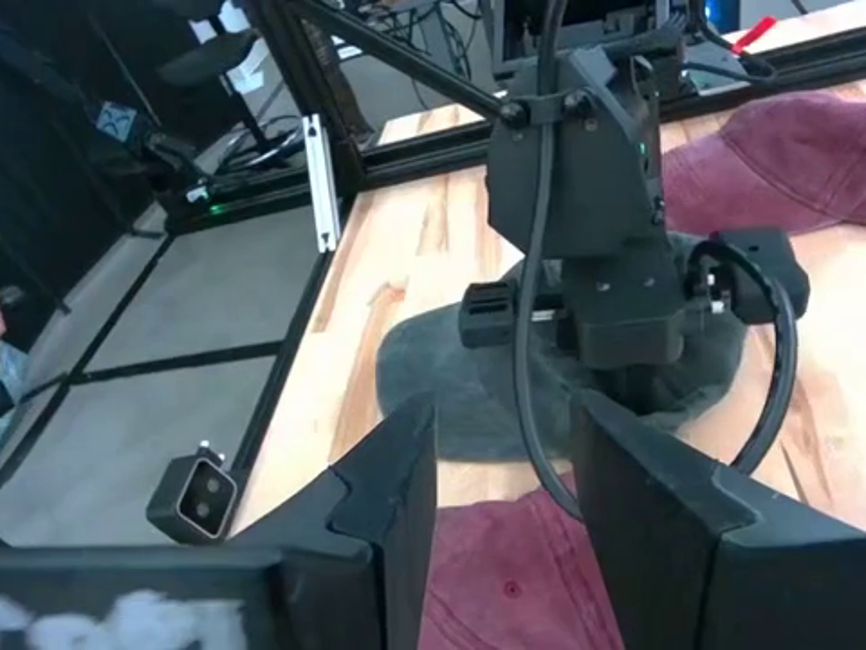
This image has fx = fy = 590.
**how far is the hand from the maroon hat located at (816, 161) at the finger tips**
That's about 428mm.

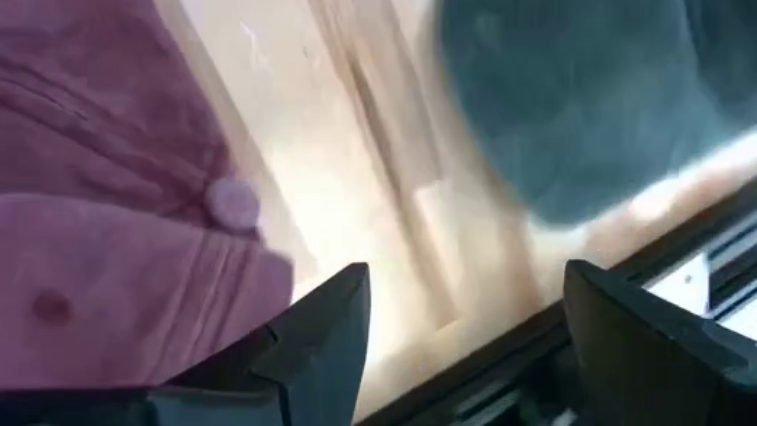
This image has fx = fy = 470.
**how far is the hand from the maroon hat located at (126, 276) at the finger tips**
That's about 102mm.

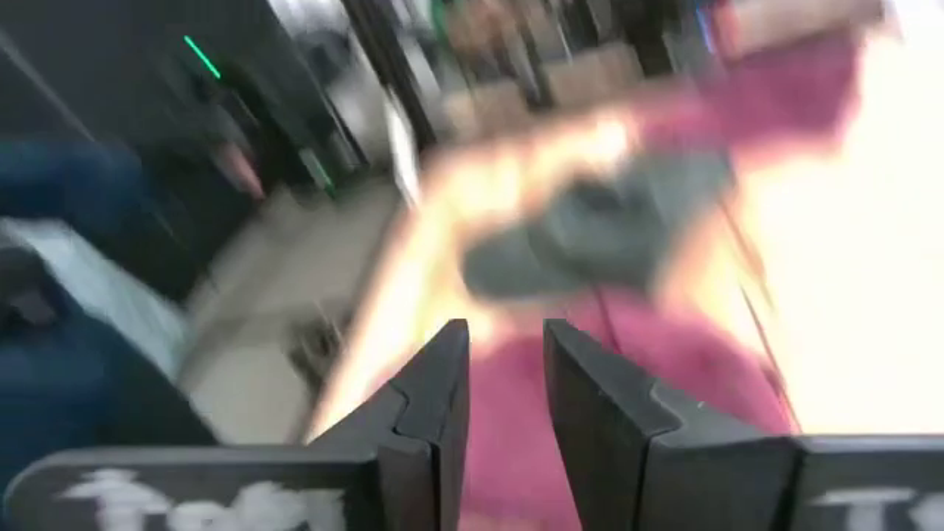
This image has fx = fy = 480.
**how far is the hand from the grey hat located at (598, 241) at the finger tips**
That's about 344mm.

